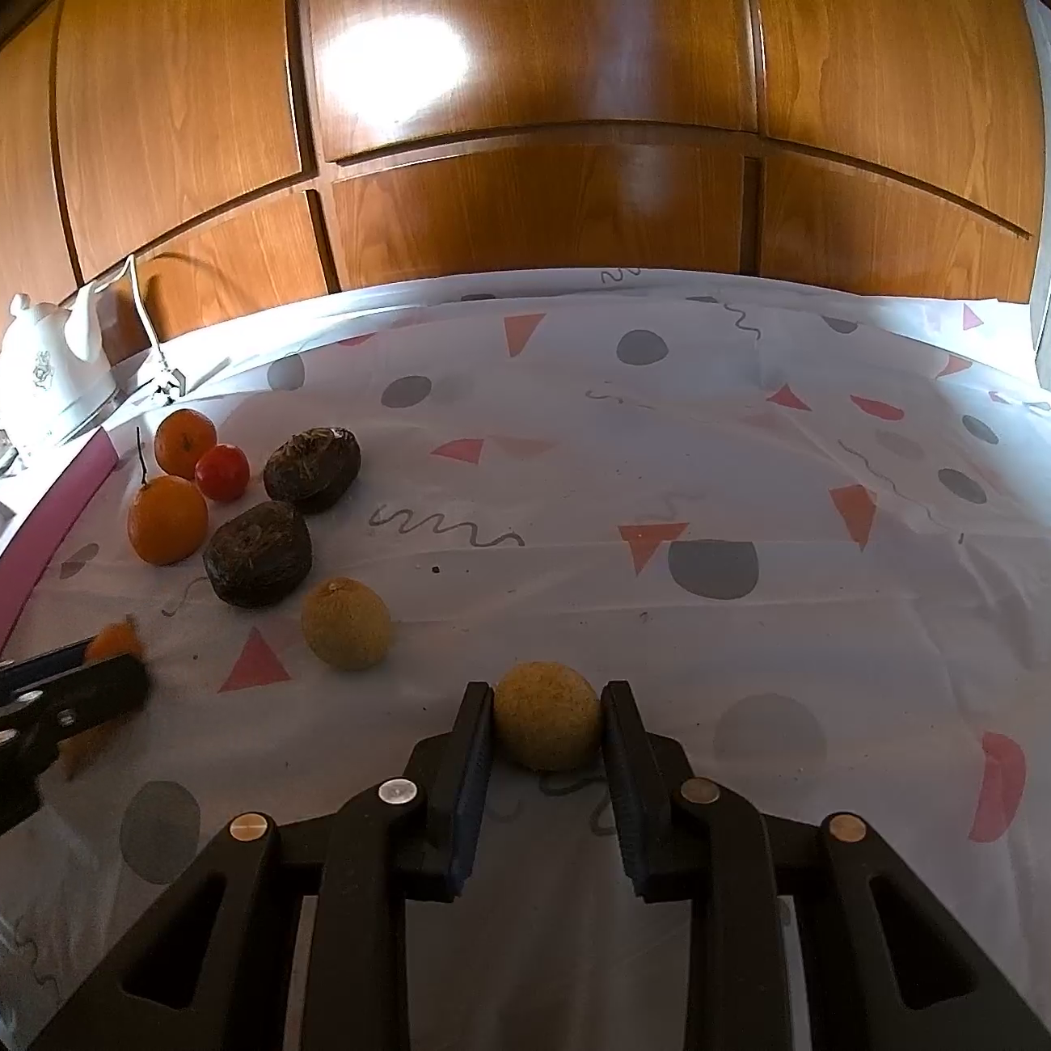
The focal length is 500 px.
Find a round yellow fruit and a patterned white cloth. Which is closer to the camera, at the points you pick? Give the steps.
Round yellow fruit: at (547, 714), depth ≈ 10.6 cm
Patterned white cloth: at (719, 453), depth ≈ 20.6 cm
Compare the depths: 10.6 < 20.6
Closer to the camera: round yellow fruit
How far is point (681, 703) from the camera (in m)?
0.122
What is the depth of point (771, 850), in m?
0.067
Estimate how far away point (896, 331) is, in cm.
32.7
